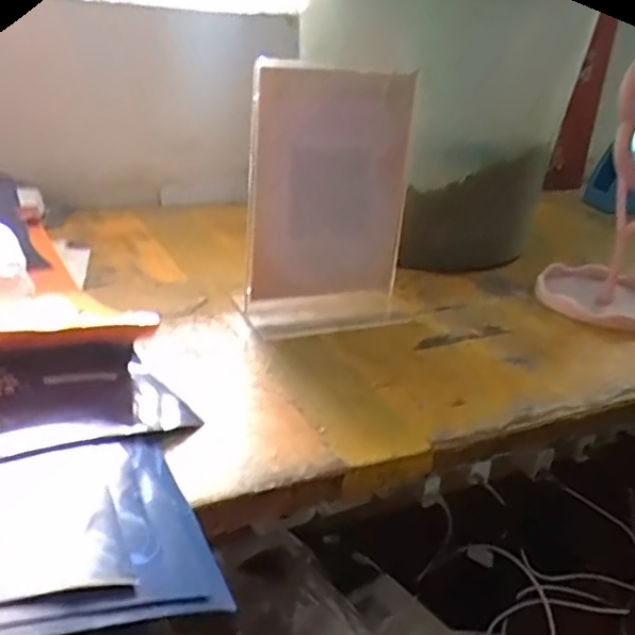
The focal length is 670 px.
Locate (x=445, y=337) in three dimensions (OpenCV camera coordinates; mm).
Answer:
(81, 12, 420)

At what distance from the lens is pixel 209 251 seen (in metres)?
0.53

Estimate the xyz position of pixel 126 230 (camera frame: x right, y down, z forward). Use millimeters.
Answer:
(-158, -72, 552)

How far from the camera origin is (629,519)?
80.2cm

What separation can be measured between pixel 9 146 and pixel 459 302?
482 mm

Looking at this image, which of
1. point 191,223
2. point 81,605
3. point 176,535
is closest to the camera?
point 81,605

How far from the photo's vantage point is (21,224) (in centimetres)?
49.3

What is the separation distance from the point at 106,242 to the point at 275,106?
21.5cm

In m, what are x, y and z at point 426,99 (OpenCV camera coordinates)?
(0.099, -0.197, 0.604)

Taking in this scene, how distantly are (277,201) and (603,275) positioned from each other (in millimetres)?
266

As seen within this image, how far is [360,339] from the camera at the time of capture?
403 mm

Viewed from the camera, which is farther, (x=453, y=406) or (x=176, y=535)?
(x=453, y=406)

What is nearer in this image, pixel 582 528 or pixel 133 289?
pixel 133 289

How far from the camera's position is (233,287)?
1.492 ft

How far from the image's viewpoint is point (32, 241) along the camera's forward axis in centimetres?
47.8

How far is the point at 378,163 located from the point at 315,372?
0.14m

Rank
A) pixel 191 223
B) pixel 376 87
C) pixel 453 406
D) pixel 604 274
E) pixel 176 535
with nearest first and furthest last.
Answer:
1. pixel 176 535
2. pixel 453 406
3. pixel 376 87
4. pixel 604 274
5. pixel 191 223

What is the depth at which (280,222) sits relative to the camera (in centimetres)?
40.1

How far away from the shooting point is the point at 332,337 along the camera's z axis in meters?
0.40

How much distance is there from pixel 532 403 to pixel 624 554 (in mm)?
618

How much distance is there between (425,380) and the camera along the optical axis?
364mm

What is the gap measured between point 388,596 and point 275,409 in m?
0.38
